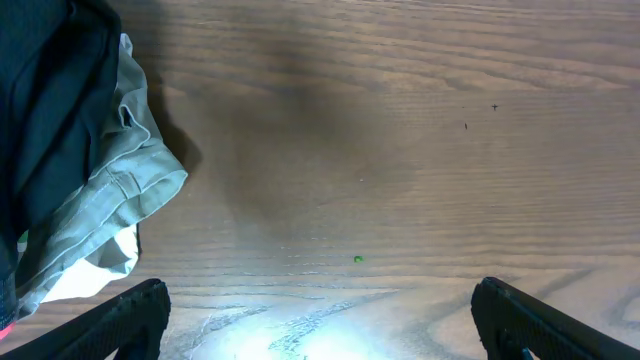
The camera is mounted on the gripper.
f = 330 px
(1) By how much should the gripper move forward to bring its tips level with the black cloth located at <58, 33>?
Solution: 98 millimeters.
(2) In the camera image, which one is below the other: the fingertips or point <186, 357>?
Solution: Point <186, 357>.
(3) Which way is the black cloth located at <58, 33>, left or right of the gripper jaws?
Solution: Left.
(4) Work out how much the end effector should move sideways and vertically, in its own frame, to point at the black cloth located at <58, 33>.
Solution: 126 millimeters to the left, then 68 millimeters up.
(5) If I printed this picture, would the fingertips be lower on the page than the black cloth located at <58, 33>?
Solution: Yes.
